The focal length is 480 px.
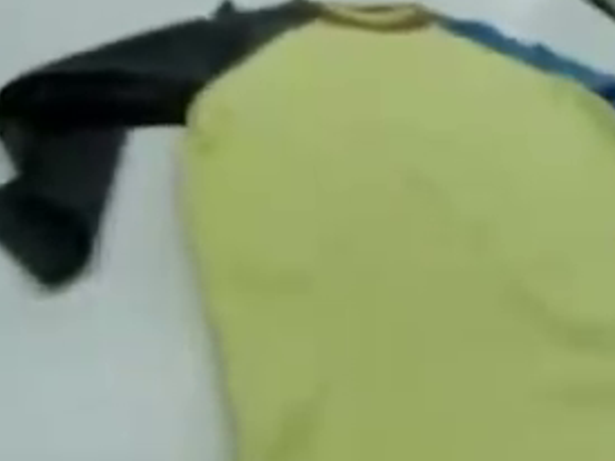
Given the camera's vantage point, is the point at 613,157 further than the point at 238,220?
Yes

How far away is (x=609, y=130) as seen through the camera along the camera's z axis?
324 millimetres

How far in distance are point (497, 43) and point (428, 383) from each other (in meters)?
0.38

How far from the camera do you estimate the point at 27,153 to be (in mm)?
218

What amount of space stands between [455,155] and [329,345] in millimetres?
150

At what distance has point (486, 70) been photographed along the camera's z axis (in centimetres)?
35.9

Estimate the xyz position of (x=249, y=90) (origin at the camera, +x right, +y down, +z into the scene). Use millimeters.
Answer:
(-34, -88, 287)

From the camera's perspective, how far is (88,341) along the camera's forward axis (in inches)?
6.48

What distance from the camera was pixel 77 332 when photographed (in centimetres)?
16.7

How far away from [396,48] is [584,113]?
0.533ft

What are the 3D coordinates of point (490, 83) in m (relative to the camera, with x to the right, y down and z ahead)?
(0.143, -0.119, 0.342)

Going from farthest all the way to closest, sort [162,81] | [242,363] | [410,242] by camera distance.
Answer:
1. [162,81]
2. [410,242]
3. [242,363]

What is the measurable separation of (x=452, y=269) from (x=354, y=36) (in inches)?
9.46

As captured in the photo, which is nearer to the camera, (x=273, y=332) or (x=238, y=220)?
(x=273, y=332)

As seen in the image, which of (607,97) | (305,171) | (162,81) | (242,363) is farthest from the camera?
(607,97)

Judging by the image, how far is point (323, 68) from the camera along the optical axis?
31.8 cm

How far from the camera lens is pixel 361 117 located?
27.9 cm

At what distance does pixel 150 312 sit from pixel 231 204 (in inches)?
2.58

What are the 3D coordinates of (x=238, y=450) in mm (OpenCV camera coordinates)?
(-22, 72, 143)

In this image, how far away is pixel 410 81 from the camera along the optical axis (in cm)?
32.1

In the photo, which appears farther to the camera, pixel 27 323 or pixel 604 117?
pixel 604 117

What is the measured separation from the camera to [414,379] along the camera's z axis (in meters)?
0.16

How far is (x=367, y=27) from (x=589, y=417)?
0.34 m
